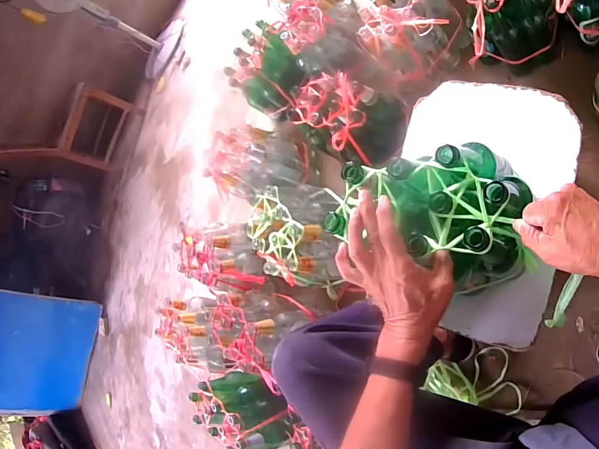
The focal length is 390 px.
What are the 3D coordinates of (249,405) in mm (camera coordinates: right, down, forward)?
(-156, 486, 983)

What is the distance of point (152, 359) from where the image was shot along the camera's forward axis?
1.659 meters

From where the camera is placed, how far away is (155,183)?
1.900 metres

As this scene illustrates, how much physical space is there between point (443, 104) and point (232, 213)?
0.938 m

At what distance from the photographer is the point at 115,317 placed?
200.0cm

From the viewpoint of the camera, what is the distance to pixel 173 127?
6.161 ft

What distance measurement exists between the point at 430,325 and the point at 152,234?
1657 millimetres

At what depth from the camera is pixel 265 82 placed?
1.132m

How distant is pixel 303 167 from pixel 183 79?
1.201m

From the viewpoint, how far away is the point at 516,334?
1.805ft

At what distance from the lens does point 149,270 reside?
5.767 feet

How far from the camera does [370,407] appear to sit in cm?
38.9

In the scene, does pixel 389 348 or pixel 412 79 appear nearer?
pixel 389 348

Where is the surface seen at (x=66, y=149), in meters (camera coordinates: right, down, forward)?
(-1.379, -0.397, 1.949)

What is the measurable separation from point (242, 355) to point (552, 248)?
74.7 centimetres

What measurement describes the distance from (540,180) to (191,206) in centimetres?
138.2

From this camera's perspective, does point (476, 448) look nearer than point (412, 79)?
Yes

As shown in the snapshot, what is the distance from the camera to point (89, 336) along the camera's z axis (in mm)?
2062

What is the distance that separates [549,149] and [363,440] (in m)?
0.536

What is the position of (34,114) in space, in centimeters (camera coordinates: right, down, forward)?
(-162.8, -59.9, 186.9)
